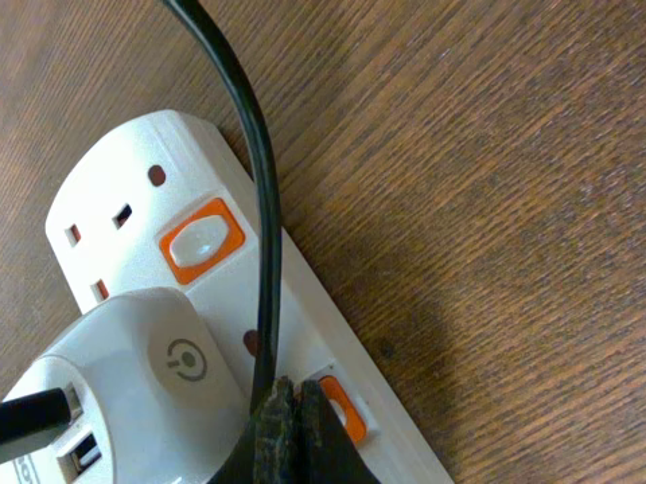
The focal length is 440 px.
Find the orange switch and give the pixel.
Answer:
(337, 406)

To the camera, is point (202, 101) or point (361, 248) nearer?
point (361, 248)

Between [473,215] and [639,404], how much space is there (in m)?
0.052

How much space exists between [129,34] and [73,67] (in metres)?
0.037

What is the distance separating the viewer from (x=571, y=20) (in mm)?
100

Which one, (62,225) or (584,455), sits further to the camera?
(62,225)

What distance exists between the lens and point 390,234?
11.9cm

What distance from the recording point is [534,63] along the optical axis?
10.3 cm

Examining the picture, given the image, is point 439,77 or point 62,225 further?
point 62,225

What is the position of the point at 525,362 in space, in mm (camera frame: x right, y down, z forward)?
(47, 28, 104)

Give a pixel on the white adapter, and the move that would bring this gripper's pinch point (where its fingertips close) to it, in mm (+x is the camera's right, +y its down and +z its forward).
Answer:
(129, 377), offset (-31, -9, -15)

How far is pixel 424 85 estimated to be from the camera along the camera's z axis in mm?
115

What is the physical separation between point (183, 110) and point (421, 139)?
86 mm

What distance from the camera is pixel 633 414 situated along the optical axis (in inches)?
3.71

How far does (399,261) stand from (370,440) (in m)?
0.045

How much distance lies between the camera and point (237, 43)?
0.141 meters

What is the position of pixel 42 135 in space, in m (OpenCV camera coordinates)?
(-0.130, -0.049, 0.194)

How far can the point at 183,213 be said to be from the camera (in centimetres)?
12.0

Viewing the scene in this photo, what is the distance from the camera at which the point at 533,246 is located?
103 mm
